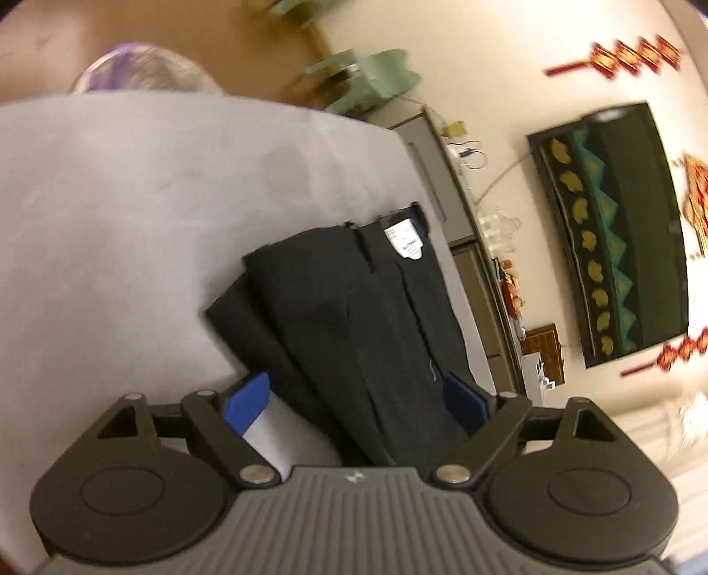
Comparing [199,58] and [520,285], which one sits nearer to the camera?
[199,58]

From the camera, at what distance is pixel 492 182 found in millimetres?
1623

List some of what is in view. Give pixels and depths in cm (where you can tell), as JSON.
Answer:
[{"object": "dark garment", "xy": [354, 310]}, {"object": "grey table", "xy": [133, 221], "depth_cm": 11.9}]

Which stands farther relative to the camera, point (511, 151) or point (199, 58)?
point (511, 151)

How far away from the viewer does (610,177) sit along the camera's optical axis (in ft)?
4.102

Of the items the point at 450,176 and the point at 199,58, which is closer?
the point at 199,58

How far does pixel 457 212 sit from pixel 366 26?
1.303m

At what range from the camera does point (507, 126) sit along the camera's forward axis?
1.465 m

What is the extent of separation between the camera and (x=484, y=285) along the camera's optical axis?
1.464 metres

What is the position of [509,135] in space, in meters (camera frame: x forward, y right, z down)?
(1.480, 0.820, -0.883)

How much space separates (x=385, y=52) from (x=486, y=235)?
3.811ft

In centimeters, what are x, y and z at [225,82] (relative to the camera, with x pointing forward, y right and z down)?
(88.1, -45.2, -74.0)

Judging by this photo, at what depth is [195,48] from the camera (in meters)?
0.766

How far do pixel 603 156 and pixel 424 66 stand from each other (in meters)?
1.092

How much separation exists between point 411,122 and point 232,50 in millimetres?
853

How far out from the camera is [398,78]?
147.8 centimetres

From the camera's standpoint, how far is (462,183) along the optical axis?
1409 mm

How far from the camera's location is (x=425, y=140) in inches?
53.18
